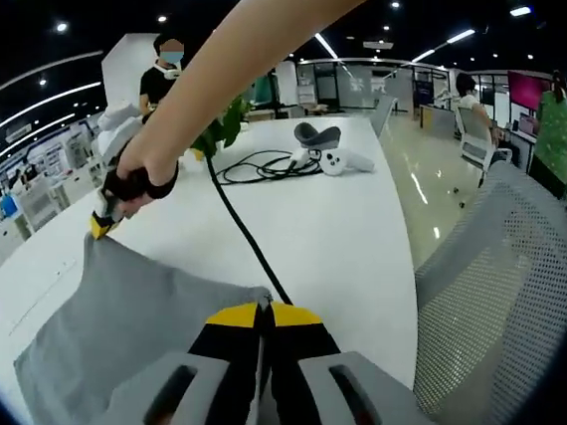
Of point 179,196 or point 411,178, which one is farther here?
point 411,178

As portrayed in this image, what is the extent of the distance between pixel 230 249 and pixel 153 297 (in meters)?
0.134

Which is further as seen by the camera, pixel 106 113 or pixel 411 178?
pixel 411 178

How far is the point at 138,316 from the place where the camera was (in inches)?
7.00

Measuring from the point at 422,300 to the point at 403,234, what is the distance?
0.118m

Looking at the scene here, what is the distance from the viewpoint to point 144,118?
0.674 ft

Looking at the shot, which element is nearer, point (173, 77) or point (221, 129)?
point (221, 129)

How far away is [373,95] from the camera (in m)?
5.055

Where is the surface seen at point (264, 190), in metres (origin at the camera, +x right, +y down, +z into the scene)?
(-0.043, -0.049, 0.467)

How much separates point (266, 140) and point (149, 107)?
1012 millimetres

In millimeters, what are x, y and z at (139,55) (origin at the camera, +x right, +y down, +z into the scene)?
(-2174, -2421, 1969)

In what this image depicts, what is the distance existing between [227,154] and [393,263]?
0.708 metres

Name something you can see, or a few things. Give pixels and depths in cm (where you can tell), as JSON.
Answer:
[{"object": "plant", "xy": [222, 124], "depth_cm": 51.7}, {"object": "grey headset", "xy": [316, 134]}, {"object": "grey towel", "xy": [130, 333], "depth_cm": 15.7}, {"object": "white table", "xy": [349, 254], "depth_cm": 27.2}, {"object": "mesh chair", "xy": [503, 294]}, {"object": "white controller", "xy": [337, 161], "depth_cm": 49.0}]

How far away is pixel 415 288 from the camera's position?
0.206 m

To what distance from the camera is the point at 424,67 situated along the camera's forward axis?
4.047m

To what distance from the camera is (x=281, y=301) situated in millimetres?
219

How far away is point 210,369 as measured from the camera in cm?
5.2

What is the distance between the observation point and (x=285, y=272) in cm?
25.8
